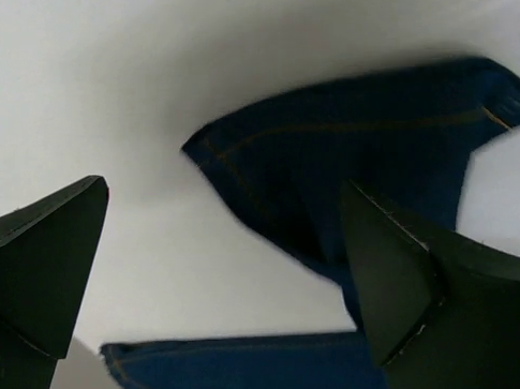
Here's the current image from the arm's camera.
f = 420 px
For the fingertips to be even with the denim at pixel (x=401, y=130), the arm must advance 0.024m.
